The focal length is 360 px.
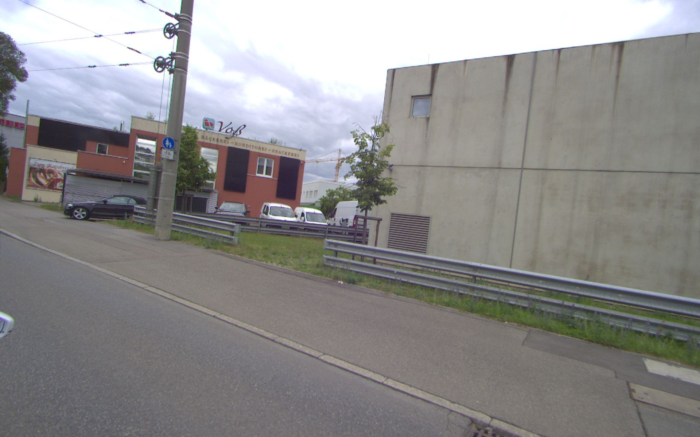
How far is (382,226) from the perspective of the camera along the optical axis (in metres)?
14.0

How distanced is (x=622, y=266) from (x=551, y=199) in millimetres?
2597

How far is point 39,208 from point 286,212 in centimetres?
1480

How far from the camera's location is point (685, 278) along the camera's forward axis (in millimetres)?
9520

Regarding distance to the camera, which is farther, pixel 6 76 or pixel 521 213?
pixel 6 76

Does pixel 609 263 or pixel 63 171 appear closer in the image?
pixel 609 263

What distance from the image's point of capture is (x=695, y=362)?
534cm

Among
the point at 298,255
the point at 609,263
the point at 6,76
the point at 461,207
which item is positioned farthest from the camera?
the point at 6,76

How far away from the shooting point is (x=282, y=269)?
32.0ft

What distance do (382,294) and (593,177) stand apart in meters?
7.54

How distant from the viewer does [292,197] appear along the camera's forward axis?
3171 cm

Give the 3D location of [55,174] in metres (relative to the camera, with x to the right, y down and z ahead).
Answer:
(-22.01, -3.82, 26.77)

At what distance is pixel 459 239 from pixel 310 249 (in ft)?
21.0

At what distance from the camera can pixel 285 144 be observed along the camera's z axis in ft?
107

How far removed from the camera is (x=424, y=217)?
1321 cm

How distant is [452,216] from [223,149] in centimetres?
2257

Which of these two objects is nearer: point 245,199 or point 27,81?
point 245,199

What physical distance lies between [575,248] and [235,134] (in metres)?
26.1

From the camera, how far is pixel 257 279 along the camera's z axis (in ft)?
26.7

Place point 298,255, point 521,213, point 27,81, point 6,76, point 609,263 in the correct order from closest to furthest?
point 609,263, point 521,213, point 298,255, point 6,76, point 27,81

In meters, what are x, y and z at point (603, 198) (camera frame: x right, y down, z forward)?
(7.34, -0.83, 10.47)

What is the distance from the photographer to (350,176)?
450 inches

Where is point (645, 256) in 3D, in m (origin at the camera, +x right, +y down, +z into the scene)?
(8.13, 0.75, 9.96)
